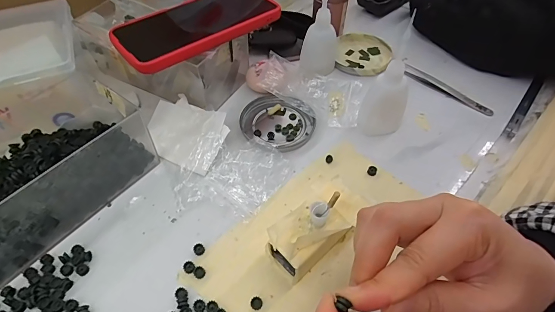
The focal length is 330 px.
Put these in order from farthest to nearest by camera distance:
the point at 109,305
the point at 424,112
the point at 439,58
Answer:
the point at 439,58 > the point at 424,112 > the point at 109,305

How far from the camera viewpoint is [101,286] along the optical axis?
258mm

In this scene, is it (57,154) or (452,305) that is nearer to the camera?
(452,305)

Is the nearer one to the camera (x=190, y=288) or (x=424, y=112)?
(x=190, y=288)

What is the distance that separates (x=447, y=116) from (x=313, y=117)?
0.151 meters

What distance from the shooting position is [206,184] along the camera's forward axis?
0.305 metres

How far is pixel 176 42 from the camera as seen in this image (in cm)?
61.1

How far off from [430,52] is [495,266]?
35.5 cm

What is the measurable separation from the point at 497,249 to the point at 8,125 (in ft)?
1.334

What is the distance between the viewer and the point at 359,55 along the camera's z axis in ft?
1.456

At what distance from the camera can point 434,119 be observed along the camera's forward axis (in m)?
0.371

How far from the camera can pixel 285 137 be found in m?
0.354

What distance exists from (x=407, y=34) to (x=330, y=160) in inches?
10.15

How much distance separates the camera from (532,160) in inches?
12.75

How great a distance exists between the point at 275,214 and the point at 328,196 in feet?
0.180

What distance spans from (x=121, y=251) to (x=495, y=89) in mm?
440

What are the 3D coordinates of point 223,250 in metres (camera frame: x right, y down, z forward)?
(-0.045, 0.079, 0.278)

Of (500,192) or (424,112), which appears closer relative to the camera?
(500,192)

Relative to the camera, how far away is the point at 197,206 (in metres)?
0.299

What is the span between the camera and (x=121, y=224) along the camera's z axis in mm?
293

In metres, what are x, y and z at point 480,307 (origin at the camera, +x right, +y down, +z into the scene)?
(0.103, 0.076, 0.169)

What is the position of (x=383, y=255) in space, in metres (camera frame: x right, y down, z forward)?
(0.055, 0.052, 0.175)

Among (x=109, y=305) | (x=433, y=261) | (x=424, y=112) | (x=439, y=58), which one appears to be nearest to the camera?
(x=433, y=261)
